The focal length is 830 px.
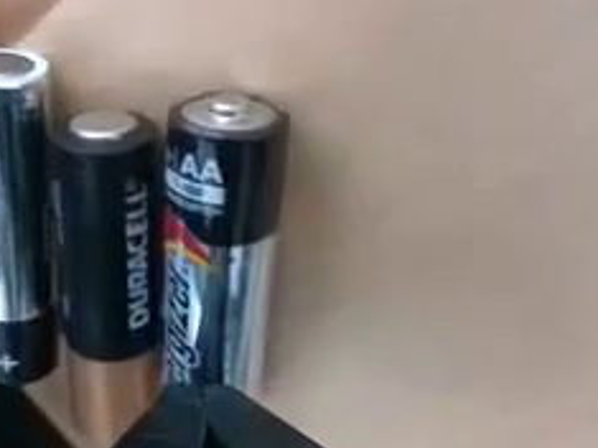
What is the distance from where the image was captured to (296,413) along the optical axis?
0.406 ft

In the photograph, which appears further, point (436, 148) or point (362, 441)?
point (362, 441)

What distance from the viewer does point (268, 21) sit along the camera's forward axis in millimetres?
97

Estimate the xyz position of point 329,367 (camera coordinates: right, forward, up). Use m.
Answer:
(0.004, 0.118, -0.020)

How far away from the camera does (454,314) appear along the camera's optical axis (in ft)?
0.36

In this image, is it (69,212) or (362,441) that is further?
(362,441)

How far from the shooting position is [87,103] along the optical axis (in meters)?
0.11

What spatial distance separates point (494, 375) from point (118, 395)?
50mm

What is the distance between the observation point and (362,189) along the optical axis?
0.10 m

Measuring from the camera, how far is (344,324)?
114mm

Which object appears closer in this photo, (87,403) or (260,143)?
(260,143)

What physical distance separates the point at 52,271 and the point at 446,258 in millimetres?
52

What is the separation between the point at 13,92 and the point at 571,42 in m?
0.06

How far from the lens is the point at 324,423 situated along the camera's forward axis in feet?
0.40

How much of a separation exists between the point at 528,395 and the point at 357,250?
29mm

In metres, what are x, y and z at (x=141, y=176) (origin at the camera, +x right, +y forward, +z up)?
(-0.019, 0.099, 0.006)

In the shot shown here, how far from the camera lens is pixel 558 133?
9.5 centimetres

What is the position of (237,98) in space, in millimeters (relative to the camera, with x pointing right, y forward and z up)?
(-8, 99, 15)

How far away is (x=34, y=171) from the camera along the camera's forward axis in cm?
10.2

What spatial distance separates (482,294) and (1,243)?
0.202 feet
